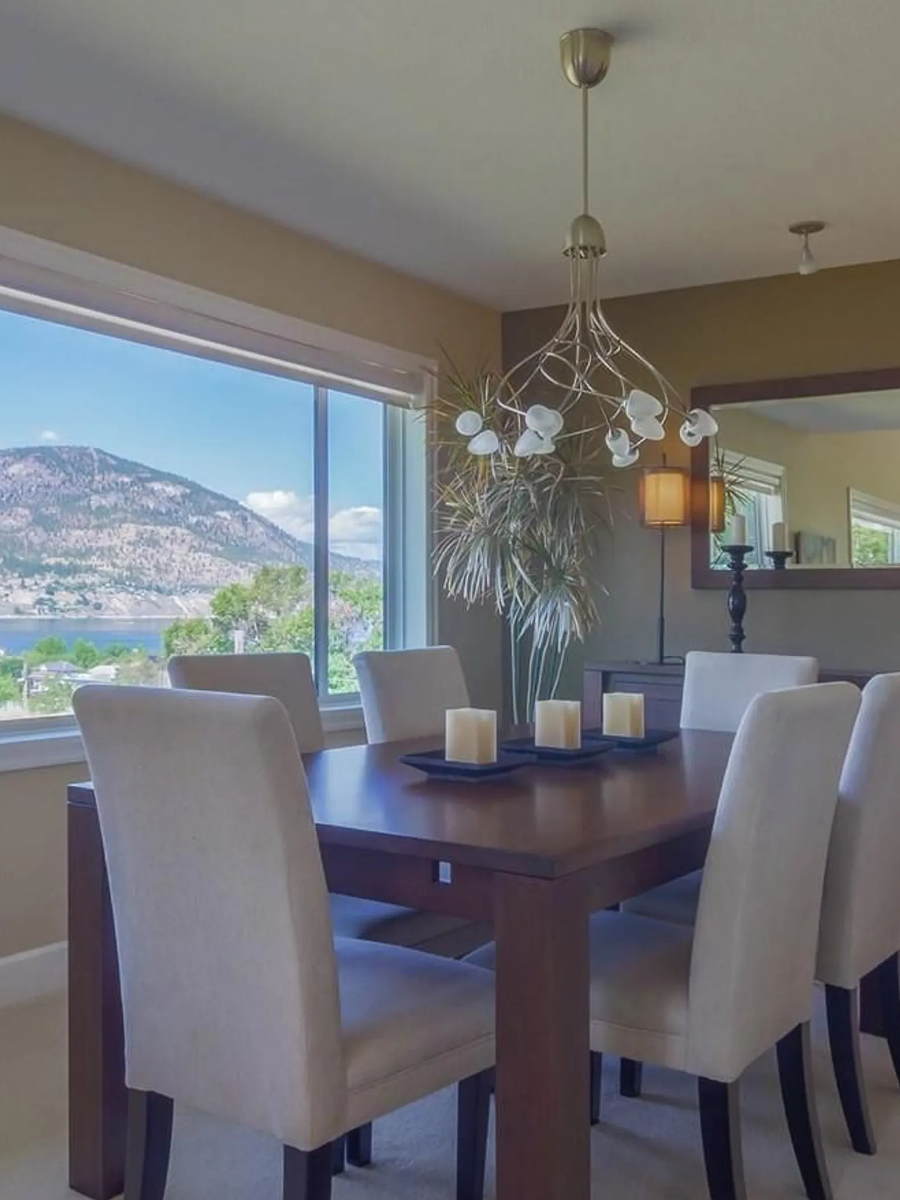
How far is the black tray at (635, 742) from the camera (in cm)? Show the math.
Edge pixels: (599, 741), (679, 733)
Physical size ≈ 18.9 cm
Size in the image = √((679 - 599)² + (741 - 733)²) = 80 px
Focal length ≈ 1180 px
Distance = focal length × physical size / size in the image = 1180 × 18.9 / 80 = 278.8 cm
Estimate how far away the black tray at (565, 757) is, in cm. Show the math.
Edge pixels: (502, 754), (616, 749)
Physical size ≈ 25.0 cm
Size in the image = √((616 - 502)² + (754 - 749)²) = 114 px
Distance = focal length × physical size / size in the image = 1180 × 25.0 / 114 = 258.8 cm
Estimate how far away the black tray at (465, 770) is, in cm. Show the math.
Edge pixels: (401, 757), (530, 762)
Physical size ≈ 25.9 cm
Size in the image = √((530 - 401)² + (762 - 757)²) = 129 px
Distance = focal length × physical size / size in the image = 1180 × 25.9 / 129 = 236.9 cm
